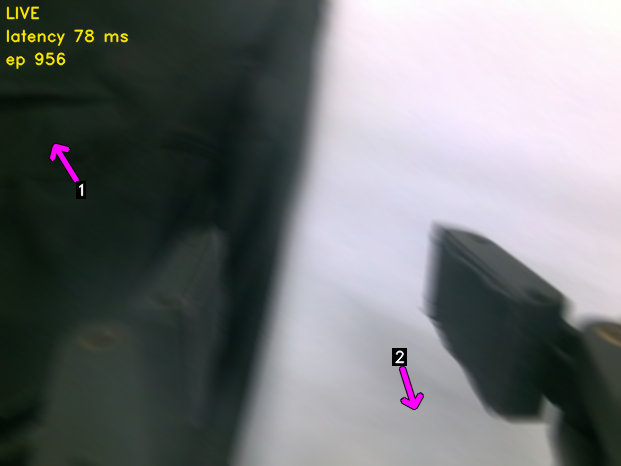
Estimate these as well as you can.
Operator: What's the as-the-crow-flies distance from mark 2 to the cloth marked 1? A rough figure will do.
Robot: ~0.18 meters
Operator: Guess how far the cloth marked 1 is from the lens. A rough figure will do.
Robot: ~0.19 meters
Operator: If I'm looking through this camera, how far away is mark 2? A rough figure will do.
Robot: ~0.12 meters
